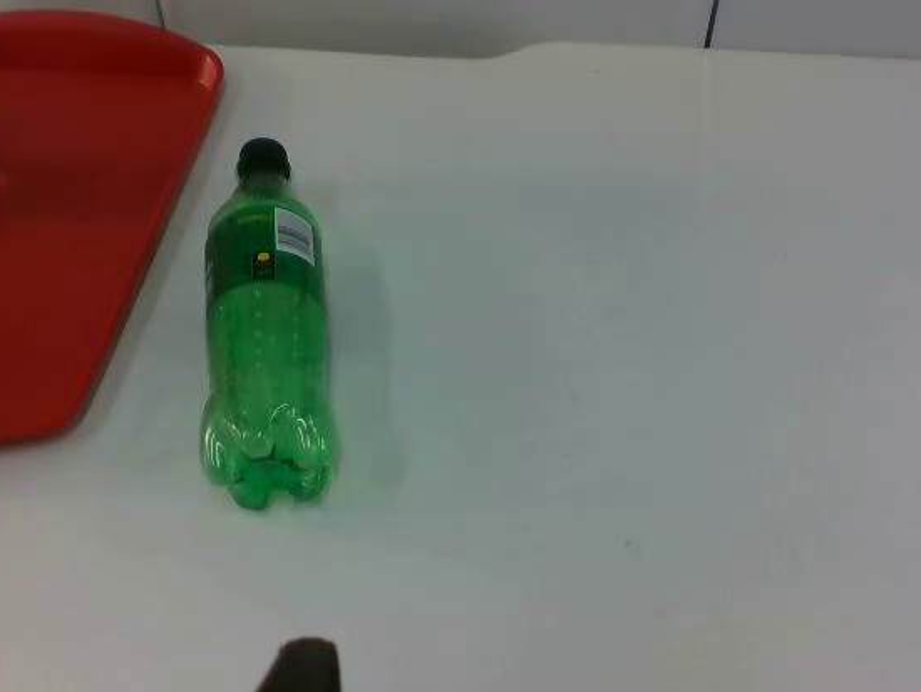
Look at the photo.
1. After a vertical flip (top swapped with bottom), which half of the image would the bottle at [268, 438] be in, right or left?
left
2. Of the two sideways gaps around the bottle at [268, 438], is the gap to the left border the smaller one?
yes
